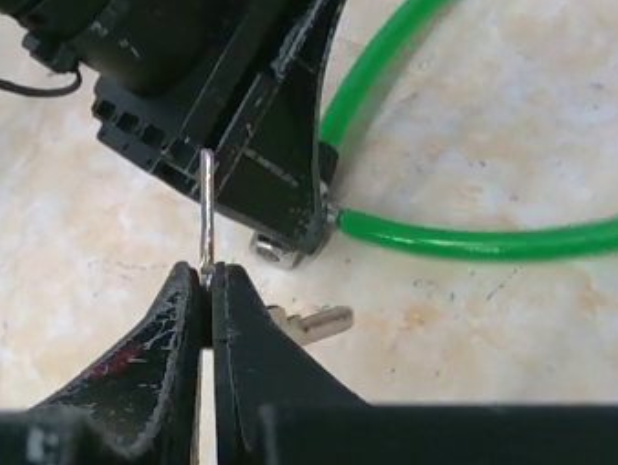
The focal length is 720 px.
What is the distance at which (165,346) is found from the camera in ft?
0.320

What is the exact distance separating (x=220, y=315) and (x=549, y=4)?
0.919 ft

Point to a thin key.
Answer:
(205, 209)

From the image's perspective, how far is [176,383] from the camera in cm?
8.5

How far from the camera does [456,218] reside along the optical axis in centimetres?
29.9

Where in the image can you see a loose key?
[311,321]

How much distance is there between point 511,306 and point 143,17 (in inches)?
6.52

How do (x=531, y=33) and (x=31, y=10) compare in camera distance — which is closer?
(x=31, y=10)

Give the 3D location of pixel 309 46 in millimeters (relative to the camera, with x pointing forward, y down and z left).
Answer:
(256, -67, 0)

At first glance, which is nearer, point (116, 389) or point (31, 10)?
point (116, 389)

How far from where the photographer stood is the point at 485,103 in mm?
322

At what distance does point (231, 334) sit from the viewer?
0.340ft

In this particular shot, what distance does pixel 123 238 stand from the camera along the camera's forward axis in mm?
373

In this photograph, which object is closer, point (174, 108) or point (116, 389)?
point (116, 389)

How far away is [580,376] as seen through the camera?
0.251 m

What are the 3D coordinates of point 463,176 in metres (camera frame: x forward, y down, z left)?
(0.308, -0.024, -0.064)

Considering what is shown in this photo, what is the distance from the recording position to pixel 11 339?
0.370 metres

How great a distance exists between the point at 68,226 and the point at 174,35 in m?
0.207

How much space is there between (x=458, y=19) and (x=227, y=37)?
6.49 inches
